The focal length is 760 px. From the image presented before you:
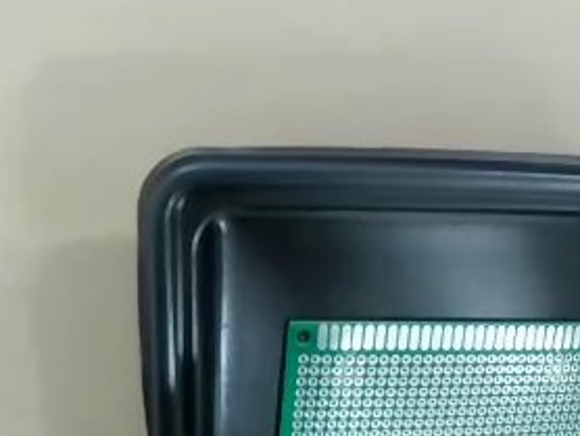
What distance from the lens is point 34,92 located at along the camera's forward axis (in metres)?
0.135

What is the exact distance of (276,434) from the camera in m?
0.157

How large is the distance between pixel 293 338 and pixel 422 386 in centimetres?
3.2

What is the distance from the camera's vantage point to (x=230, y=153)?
0.115m

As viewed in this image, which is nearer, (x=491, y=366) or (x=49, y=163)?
(x=49, y=163)

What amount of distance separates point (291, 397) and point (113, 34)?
8.2 centimetres

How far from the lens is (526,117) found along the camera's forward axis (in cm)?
15.4

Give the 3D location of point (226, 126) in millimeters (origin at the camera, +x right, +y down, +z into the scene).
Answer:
(-12, -18, 143)

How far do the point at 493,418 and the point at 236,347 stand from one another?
0.207 ft

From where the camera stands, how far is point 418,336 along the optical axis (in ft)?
0.516

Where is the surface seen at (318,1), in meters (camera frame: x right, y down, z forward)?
(0.006, -0.042, 0.141)

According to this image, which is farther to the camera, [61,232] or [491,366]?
[491,366]

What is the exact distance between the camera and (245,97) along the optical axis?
142mm

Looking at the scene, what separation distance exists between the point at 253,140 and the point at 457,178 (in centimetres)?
4.2

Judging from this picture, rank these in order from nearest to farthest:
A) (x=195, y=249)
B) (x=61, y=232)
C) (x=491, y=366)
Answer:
(x=195, y=249)
(x=61, y=232)
(x=491, y=366)

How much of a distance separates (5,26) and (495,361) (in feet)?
0.406

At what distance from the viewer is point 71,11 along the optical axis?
13.3cm

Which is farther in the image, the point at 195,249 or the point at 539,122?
the point at 539,122

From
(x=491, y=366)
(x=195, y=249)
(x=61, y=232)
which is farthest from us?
(x=491, y=366)

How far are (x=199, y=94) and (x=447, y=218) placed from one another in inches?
2.17

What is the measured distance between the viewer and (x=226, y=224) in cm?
14.3

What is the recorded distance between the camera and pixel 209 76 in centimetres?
14.0

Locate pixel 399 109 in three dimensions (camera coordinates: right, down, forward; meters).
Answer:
(0.022, -0.022, 0.148)
